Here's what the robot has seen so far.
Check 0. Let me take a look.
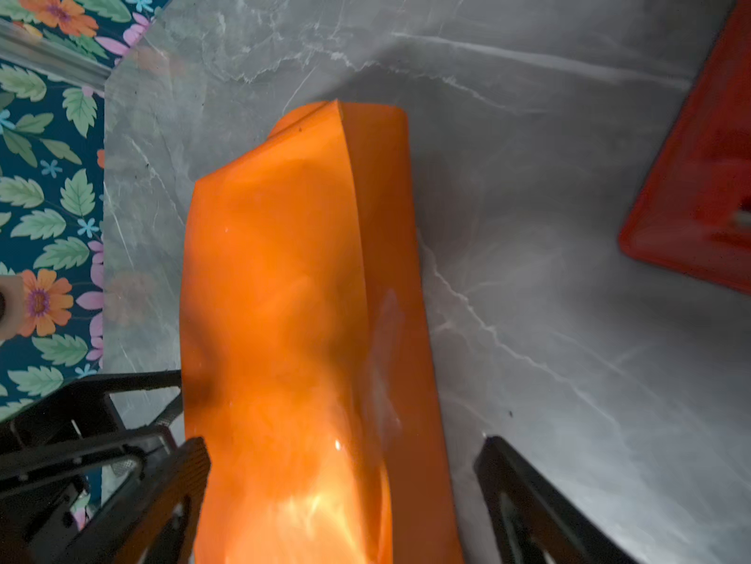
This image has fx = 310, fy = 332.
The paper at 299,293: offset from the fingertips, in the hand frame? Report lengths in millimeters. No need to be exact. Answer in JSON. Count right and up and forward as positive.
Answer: {"right_mm": -16, "up_mm": 22, "forward_mm": 51}
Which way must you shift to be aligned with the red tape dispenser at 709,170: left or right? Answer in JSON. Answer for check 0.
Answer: {"result": "right"}
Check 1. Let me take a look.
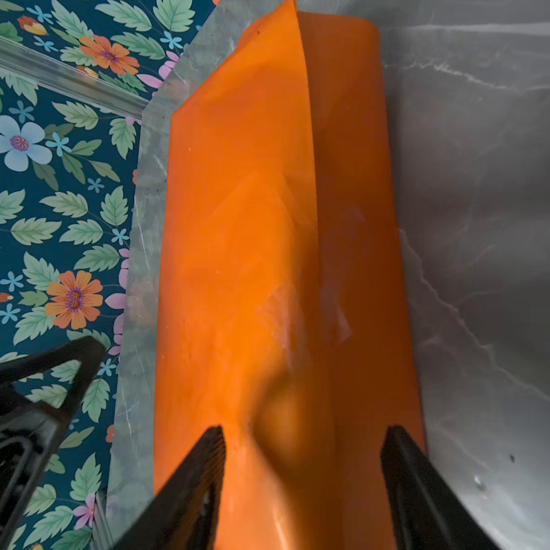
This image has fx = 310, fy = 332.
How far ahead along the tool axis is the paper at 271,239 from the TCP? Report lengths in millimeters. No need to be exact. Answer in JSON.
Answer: {"result_mm": 43}
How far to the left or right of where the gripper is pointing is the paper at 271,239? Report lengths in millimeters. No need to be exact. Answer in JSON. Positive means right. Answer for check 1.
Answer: {"right_mm": -10}
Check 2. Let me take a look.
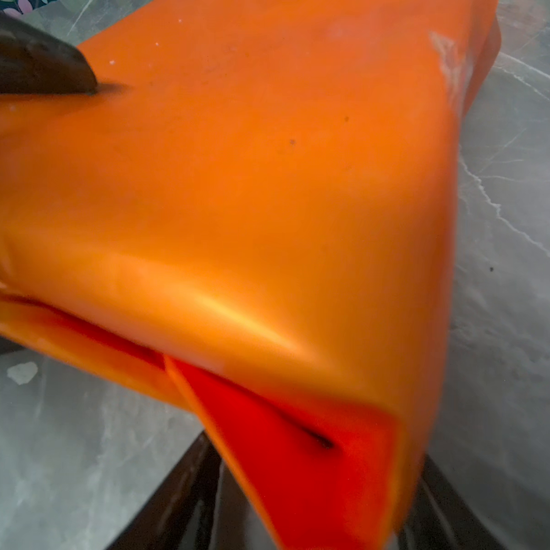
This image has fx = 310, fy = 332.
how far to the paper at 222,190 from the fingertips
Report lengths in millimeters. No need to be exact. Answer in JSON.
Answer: {"result_mm": 73}
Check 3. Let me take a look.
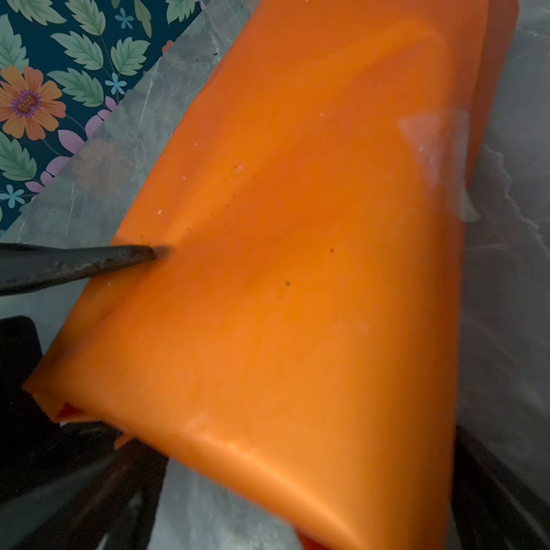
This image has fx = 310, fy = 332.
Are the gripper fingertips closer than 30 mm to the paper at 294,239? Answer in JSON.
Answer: {"result": false}
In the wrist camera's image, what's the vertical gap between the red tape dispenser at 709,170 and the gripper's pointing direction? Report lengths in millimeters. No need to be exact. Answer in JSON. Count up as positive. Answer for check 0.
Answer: {"up_mm": 69}
